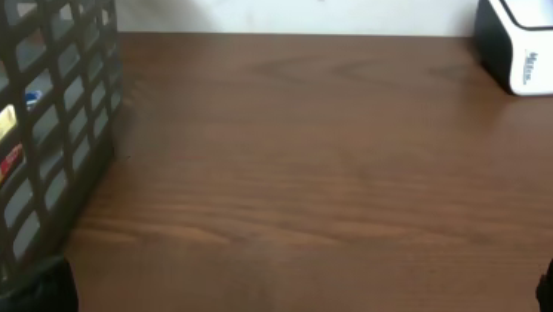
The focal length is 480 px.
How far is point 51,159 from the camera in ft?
0.999

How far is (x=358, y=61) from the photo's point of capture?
21.12 inches

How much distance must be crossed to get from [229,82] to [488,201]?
0.910 feet

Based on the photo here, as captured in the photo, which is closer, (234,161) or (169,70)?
(234,161)

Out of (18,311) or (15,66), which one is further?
(15,66)

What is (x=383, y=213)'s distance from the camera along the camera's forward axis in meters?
0.348

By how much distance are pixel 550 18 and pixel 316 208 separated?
32.4 centimetres

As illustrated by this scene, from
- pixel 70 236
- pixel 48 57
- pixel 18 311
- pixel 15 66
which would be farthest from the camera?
pixel 70 236

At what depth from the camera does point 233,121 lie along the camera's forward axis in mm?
445

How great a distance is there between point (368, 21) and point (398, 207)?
0.298 meters

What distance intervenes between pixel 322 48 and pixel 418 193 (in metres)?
0.262

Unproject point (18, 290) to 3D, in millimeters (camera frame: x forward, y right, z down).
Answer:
(86, -44, 22)

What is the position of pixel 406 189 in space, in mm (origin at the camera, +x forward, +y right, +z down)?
(366, 100, 25)

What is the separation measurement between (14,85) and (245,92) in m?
0.263

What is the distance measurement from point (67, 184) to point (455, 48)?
0.452 m

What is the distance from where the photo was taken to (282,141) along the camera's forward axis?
1.374ft

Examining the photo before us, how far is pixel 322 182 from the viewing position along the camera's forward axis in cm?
37.7

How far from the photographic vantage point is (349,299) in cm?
29.1

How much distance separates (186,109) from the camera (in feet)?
1.519

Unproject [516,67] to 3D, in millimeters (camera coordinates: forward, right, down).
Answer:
(445, 232, -85)

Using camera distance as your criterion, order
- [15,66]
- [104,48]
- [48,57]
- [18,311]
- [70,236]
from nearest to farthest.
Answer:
[18,311] < [15,66] < [48,57] < [70,236] < [104,48]

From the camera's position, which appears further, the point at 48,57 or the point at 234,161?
the point at 234,161

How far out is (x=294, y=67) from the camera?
52.8 cm
